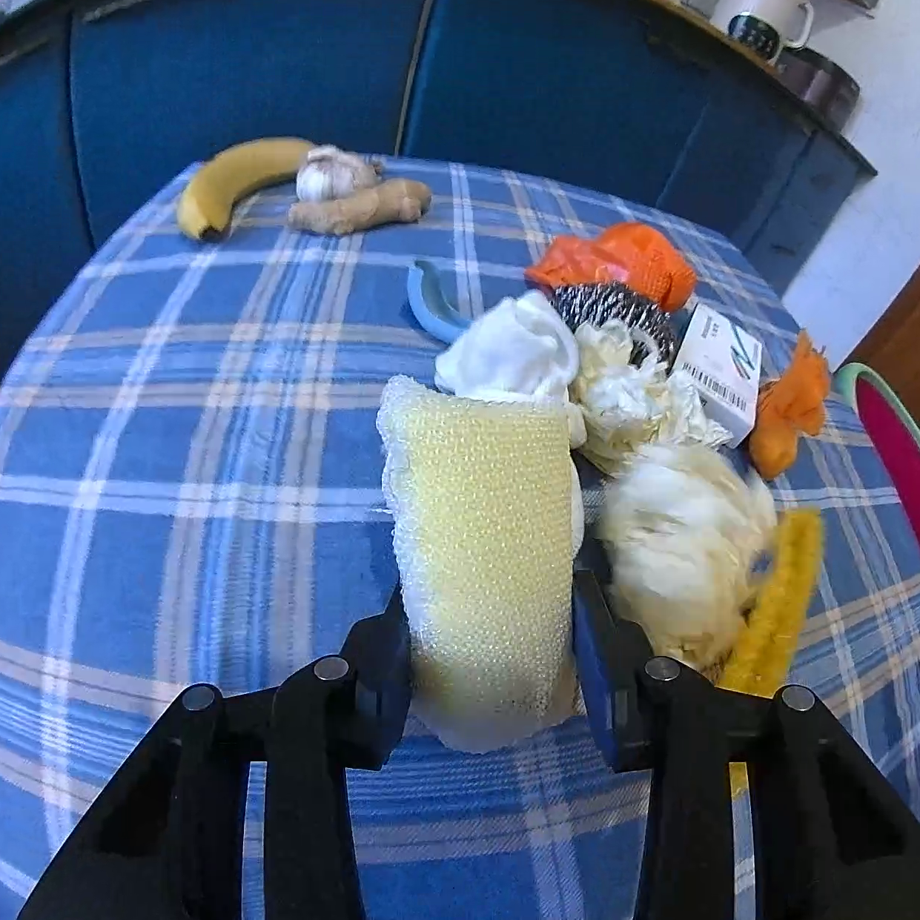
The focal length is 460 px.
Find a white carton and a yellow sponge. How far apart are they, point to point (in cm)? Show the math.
White carton: pixel (720, 356), depth ~ 21.8 cm
Yellow sponge: pixel (477, 476), depth ~ 9.1 cm
Offset in the image plane ~ 13.4 cm
Depth offset = 21.8 - 9.1 = 12.7 cm
Straight-line distance = sqrt(offset in the image plane**2 + depth offset**2) = sqrt(13.4**2 + 12.7**2) = 18.5 cm
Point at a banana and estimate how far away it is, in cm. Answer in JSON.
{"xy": [254, 165], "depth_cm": 23.2}
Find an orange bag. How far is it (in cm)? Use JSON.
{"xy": [633, 255], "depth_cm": 21.3}
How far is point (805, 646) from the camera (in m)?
0.152
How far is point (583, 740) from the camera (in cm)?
11.6
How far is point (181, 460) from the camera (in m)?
0.133
